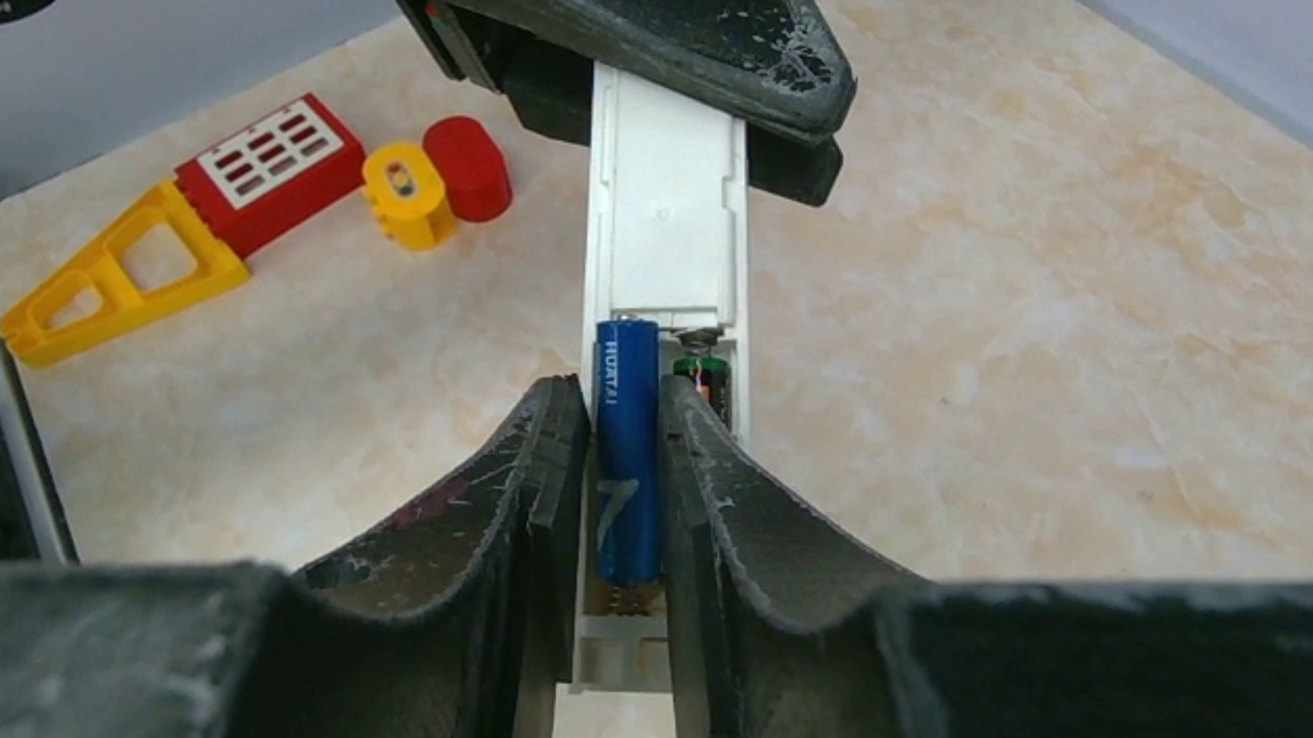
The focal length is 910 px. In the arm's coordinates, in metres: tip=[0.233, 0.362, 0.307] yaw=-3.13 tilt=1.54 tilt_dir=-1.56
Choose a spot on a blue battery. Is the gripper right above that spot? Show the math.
Blue battery: at (630, 518)
Going straight down, the gripper lands at: (616, 397)
Error right in the picture ≈ 0.002 m
Error up in the picture ≈ -0.018 m
Picture right, in the arm's axes = (cos(yaw), sin(yaw)) = (cos(-3.13), sin(-3.13)) = (-1.000, -0.012)
Picture up, in the arm's axes = (-sin(yaw), cos(yaw)) = (0.012, -1.000)
Move = error right × picture right + error up × picture up = 0.002 × (-1.000, -0.012) + (-0.018) × (0.012, -1.000) = (-0.002, 0.018) m
Target = tip + move = (0.233, 0.362) + (-0.002, 0.018) = (0.231, 0.380) m
Distance to move = √((-0.002)² + 0.018²) = 0.018 m
Lined up (within 0.02 m)? 0.018 < 0.02, so yes
